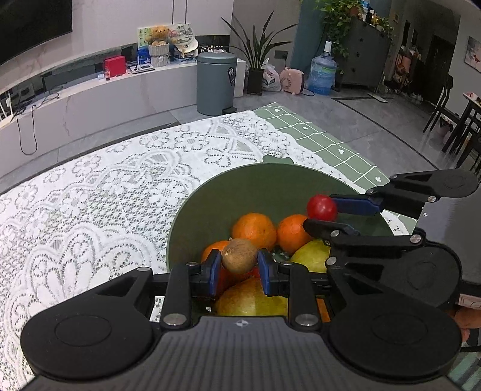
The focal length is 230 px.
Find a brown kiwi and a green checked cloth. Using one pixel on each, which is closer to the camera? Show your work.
Brown kiwi: at (240, 256), depth ≈ 14.5 cm
Green checked cloth: at (331, 144), depth ≈ 43.1 cm
Compare the depths: 14.5 < 43.1
Closer: brown kiwi
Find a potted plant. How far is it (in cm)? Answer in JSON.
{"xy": [255, 60], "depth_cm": 154.7}
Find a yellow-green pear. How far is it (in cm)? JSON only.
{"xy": [313, 254], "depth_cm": 18.6}
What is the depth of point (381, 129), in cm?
161.6
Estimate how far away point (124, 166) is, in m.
0.327
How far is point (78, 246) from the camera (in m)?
0.218
